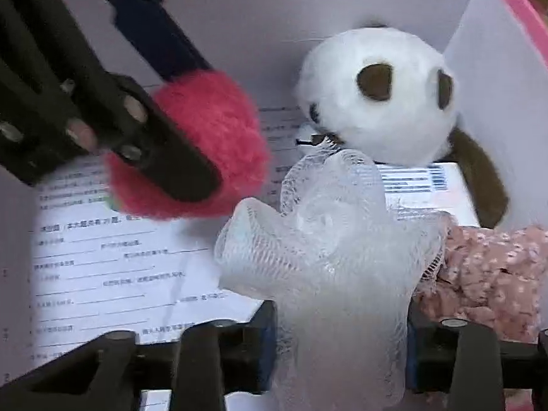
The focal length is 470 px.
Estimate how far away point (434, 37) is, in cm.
26.0
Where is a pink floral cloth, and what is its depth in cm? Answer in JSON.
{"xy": [490, 275], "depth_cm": 19.2}
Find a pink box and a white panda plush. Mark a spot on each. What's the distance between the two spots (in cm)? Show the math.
Pink box: pixel (255, 4), depth ≈ 21.3 cm
White panda plush: pixel (378, 90), depth ≈ 20.4 cm
Offset in the image plane ≈ 7.4 cm
Depth offset = 21.3 − 20.4 = 0.9 cm
Distance = √(offset in the image plane² + depth offset²) = √(7.4² + 0.9²) = 7.5 cm
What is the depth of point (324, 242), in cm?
14.9
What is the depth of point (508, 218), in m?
0.229
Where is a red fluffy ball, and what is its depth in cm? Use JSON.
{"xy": [213, 113], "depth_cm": 16.4}
